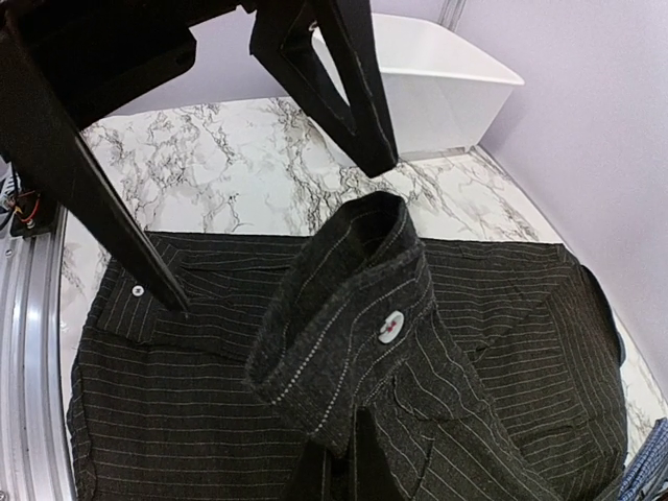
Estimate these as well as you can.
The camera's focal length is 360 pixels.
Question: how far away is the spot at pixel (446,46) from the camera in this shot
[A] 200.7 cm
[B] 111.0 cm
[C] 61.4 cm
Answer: [C]

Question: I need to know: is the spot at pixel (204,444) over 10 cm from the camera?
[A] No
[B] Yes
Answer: [B]

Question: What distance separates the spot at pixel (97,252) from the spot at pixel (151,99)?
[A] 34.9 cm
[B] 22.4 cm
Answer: [A]

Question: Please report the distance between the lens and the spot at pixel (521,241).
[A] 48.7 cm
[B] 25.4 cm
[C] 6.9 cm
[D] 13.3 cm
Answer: [A]

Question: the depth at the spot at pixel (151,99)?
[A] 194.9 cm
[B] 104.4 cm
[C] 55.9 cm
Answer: [C]

